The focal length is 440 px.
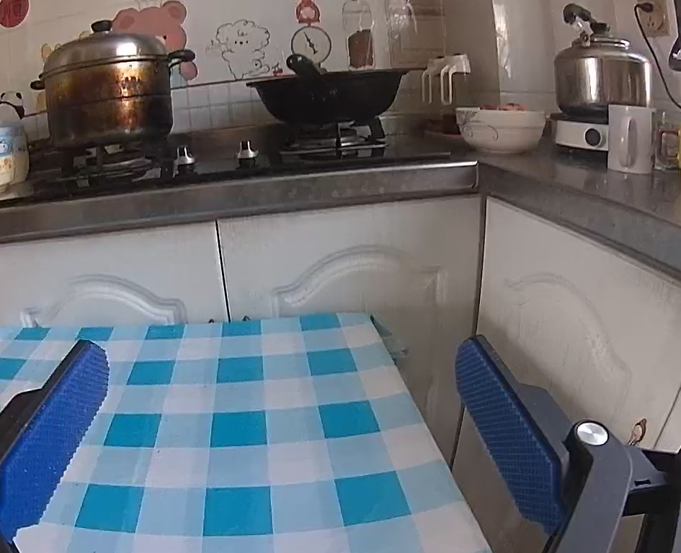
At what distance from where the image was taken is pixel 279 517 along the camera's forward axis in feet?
1.08

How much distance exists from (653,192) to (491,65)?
61.2cm

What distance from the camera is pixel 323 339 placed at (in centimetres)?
60.6

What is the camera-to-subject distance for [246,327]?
2.068 ft

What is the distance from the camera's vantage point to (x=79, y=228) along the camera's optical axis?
1.758 ft

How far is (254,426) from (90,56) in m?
0.64

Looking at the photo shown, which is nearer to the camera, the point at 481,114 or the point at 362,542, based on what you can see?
the point at 362,542

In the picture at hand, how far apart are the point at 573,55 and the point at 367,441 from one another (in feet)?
2.29

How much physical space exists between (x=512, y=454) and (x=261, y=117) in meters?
1.08

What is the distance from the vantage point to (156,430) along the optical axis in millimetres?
419

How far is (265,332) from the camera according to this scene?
2.040 ft

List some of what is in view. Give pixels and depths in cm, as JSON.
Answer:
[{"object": "patterned bowl", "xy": [499, 126], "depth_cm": 67.3}, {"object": "white cupboard door", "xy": [586, 356], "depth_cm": 47.4}, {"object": "steel kettle", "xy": [600, 75], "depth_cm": 60.6}]

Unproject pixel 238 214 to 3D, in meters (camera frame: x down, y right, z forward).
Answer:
(-0.086, -0.141, 0.602)

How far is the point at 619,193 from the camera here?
1.359ft

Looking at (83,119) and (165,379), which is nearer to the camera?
(165,379)

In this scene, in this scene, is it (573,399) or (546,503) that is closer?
(546,503)

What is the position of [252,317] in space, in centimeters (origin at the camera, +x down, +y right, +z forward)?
(6.3, -13.2, 66.7)

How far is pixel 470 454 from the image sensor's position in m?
0.78
